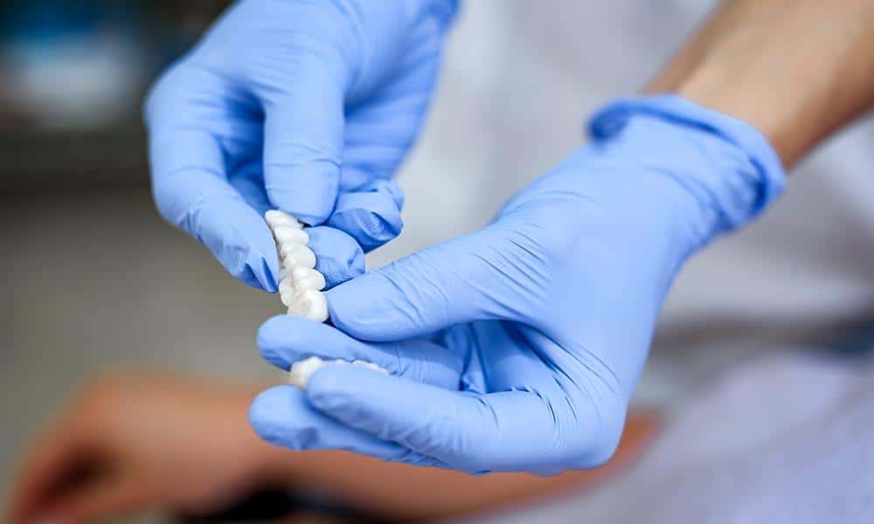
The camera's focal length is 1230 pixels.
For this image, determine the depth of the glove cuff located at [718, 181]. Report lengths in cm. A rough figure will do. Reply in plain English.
The depth of the glove cuff located at [718, 181] is 42 cm.

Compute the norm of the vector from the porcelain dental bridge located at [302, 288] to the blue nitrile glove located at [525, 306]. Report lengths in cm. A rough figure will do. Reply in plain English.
The blue nitrile glove located at [525, 306] lies at a distance from the porcelain dental bridge located at [302, 288] of about 7 cm.

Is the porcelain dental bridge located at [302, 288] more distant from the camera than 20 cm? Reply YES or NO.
YES

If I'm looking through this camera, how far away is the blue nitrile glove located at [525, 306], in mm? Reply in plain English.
The blue nitrile glove located at [525, 306] appears at a camera distance of 383 mm.

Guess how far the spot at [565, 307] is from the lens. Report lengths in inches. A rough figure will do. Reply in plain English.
From where the picture was taken, the spot at [565, 307] is about 15 in away.

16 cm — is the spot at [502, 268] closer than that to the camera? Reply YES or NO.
NO

